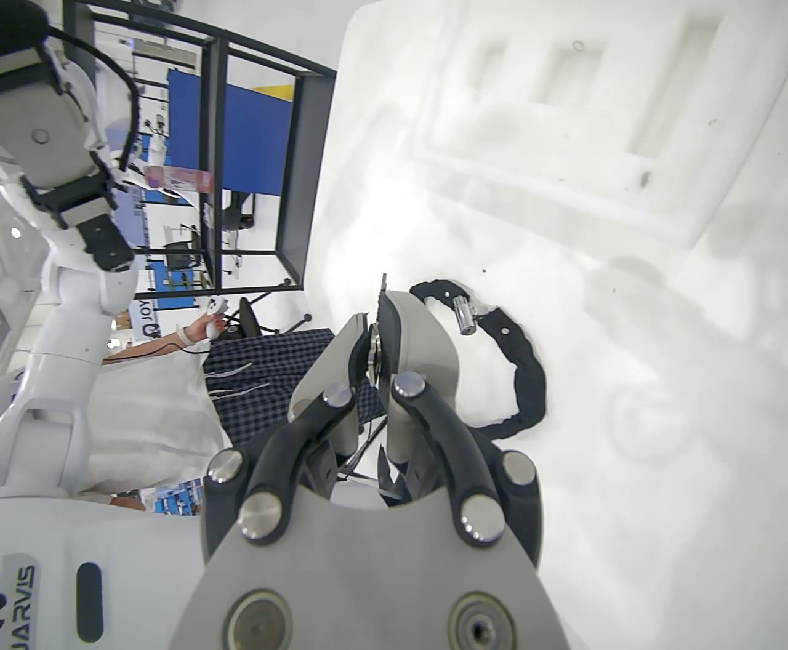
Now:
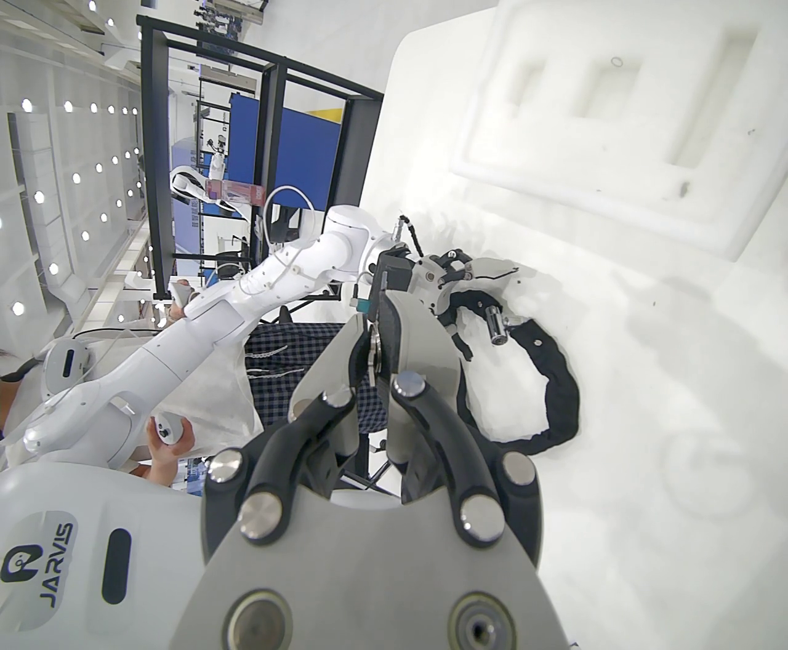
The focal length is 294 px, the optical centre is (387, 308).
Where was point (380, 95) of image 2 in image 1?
[333, 72]
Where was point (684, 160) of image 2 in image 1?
[644, 149]
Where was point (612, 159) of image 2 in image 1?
[574, 148]
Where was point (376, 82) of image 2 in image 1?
[327, 58]
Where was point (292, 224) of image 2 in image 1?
[245, 210]
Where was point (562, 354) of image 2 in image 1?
[528, 341]
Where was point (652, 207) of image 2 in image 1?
[614, 198]
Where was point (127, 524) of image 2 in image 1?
[95, 557]
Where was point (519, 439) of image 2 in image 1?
[491, 424]
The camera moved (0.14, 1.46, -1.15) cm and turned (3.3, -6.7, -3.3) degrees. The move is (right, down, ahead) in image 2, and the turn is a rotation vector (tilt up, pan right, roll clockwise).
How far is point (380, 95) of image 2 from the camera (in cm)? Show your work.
Same point in image 1: (333, 72)
Lens distortion: small
Without the rotation = (333, 72) rotated by (-3.3, 6.7, 3.3) degrees = (382, 100)
Shift in y = 100 - 95 = 5 px, too small to triangulate
Depth: about 88.7 cm
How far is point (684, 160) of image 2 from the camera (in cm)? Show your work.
Same point in image 1: (644, 149)
Lens distortion: too large to triangulate
Depth: about 19.8 cm
